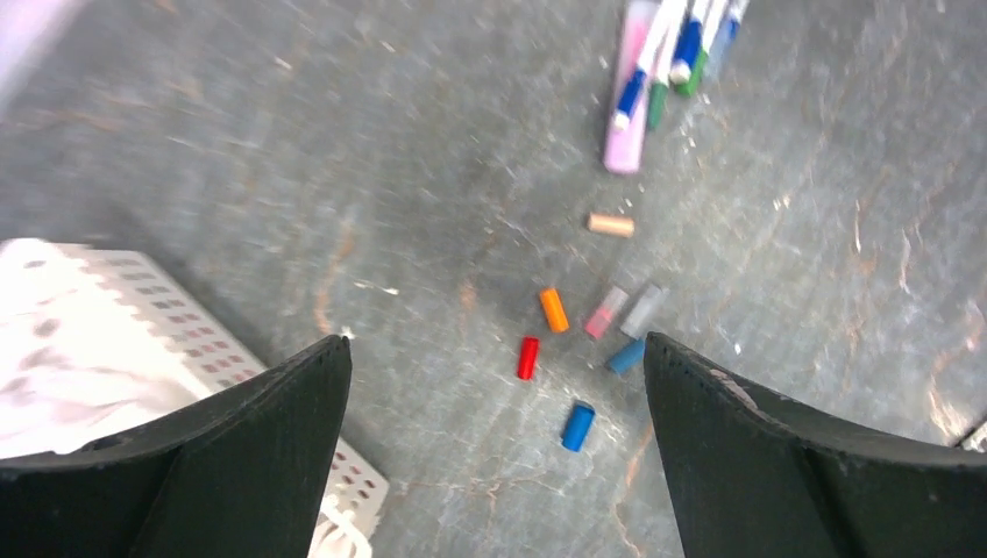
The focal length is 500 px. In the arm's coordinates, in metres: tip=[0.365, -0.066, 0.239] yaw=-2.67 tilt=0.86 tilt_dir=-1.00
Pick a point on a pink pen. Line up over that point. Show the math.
Pink pen: pixel (625, 140)
Where the gripper would land: (532, 296)
Offset right in the picture ~ 0.065 m
Offset up in the picture ~ 0.107 m
Picture right, in the arm's axes = (cos(yaw), sin(yaw)) = (cos(-2.67), sin(-2.67)) = (-0.891, -0.454)
Picture up, in the arm's axes = (-sin(yaw), cos(yaw)) = (0.454, -0.891)
Move = offset right * picture right + offset up * picture up = 0.065 * (-0.891, -0.454) + 0.107 * (0.454, -0.891) = (-0.009, -0.125) m
Target = tip + move = (0.365, -0.066) + (-0.009, -0.125) = (0.356, -0.191) m
Length of the move = sqrt((-0.009)**2 + (-0.125)**2) = 0.125 m
Lined up to begin with (within 0.02 m)? 0.125 >= 0.02, so no
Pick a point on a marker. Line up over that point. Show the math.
Marker: pixel (662, 22)
Where the gripper would land: (532, 296)
Offset right in the picture ~ 0.089 m
Offset up in the picture ~ 0.184 m
Picture right, in the arm's axes = (cos(yaw), sin(yaw)) = (cos(-2.67), sin(-2.67)) = (-0.891, -0.454)
Picture up, in the arm's axes = (-sin(yaw), cos(yaw)) = (0.454, -0.891)
Move = offset right * picture right + offset up * picture up = 0.089 * (-0.891, -0.454) + 0.184 * (0.454, -0.891) = (0.004, -0.204) m
Target = tip + move = (0.365, -0.066) + (0.004, -0.204) = (0.369, -0.270) m
Length of the move = sqrt(0.004**2 + (-0.204)**2) = 0.204 m
Lined up to begin with (within 0.02 m)? 0.204 >= 0.02, so no
